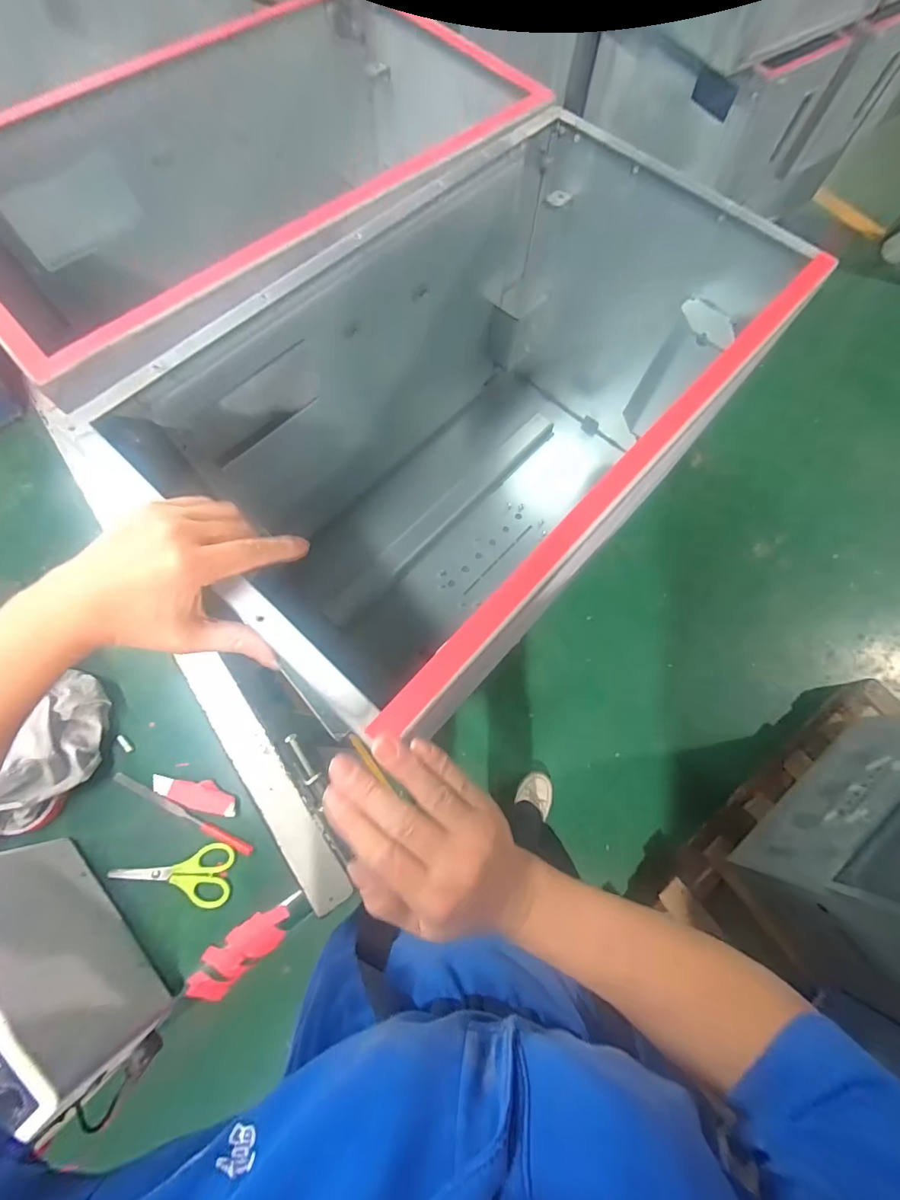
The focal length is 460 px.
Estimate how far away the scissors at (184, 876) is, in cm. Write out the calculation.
Edge pixels: (112, 880), (232, 847)
Actual size parallel to the image plane ≈ 12.9 cm
Size in pixels = √((232 - 112)² + (880 - 847)²) = 124 px
Depth = focal length · actual size / size in pixels = 460 · 12.9 / 124 = 47.9 cm
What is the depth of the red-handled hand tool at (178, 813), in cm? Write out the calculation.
Edge pixels: (113, 776), (252, 853)
Actual size parallel to the image plane ≈ 17.4 cm
Size in pixels = √((252 - 113)² + (853 - 776)²) = 159 px
Depth = focal length · actual size / size in pixels = 460 · 17.4 / 159 = 50.3 cm
